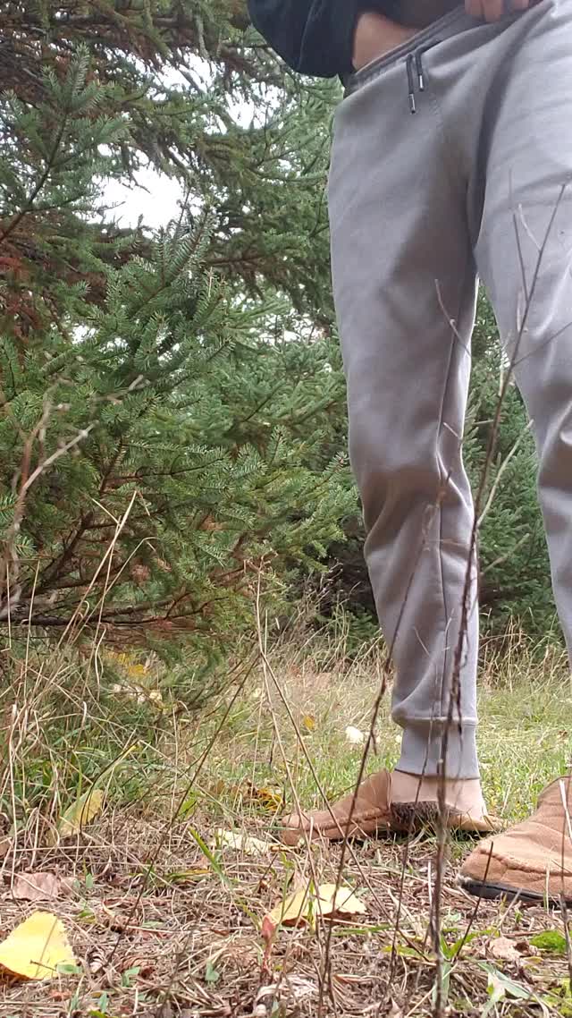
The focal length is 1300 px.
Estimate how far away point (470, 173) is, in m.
1.579
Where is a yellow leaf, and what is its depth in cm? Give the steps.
Position in the image: (316, 905)
Edge pixels: (269, 913), (358, 898)
Size in pixels = sqrt((358 - 269)^2 + (913 - 898)^2) = 90 px
Physical size: about 9.1 cm
Distance = focal length * physical size / size in pixels = 1300 * 9.1 / 90 = 131.4 cm
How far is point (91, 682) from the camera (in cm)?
197.1
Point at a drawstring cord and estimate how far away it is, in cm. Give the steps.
Position in the image: (417, 72)
Edge pixels: (411, 112), (432, 39)
Size in pixels = sqrt((432 - 411)^2 + (112 - 39)^2) = 76 px
Physical size: about 9.3 cm
Distance = focal length * physical size / size in pixels = 1300 * 9.3 / 76 = 159.1 cm
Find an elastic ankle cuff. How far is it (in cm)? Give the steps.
Position in the image: (432, 751)
Edge pixels: (401, 747), (476, 754)
Size in pixels = sqrt((476 - 401)^2 + (754 - 747)^2) = 75 px
Physical size: about 9.7 cm
Distance = focal length * physical size / size in pixels = 1300 * 9.7 / 75 = 168.1 cm
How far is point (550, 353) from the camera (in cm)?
137.0
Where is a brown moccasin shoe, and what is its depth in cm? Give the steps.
Position in the image: (374, 816)
Edge pixels: (283, 819), (489, 818)
Size in pixels = sqrt((489 - 283)^2 + (819 - 818)^2) = 206 px
Physical size: about 26.3 cm
Distance = focal length * physical size / size in pixels = 1300 * 26.3 / 206 = 166.0 cm
